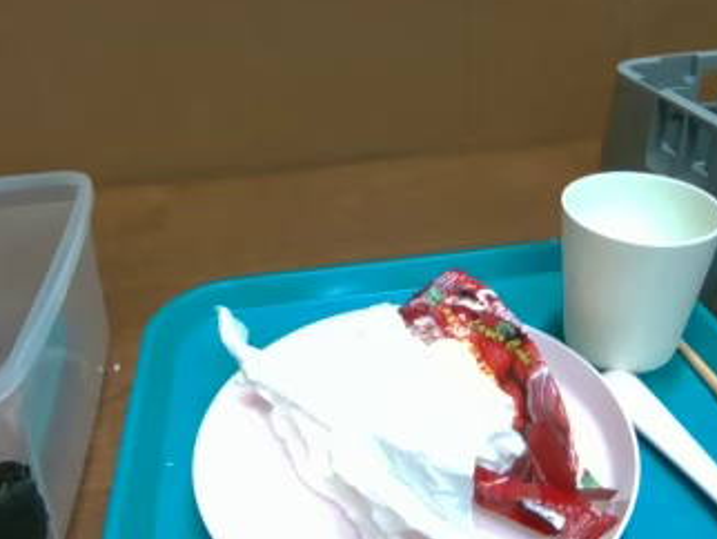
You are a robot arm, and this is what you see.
Question: what's the forward distance to the crinkled red wrapper from the fingertips along the approach axis
Measure in centimeters.
Answer: 13

Question: How much more forward travel do the fingers need to be level with the white plate located at [281, 531]? Measure in centimeters.
Answer: 14

Question: Side of the white plate located at [281, 531] with respect to the end effector: left or right?
Answer: left

Question: For alignment with the crinkled red wrapper, what lateral step should the arm take? Measure in centimeters.
Answer: right by 6

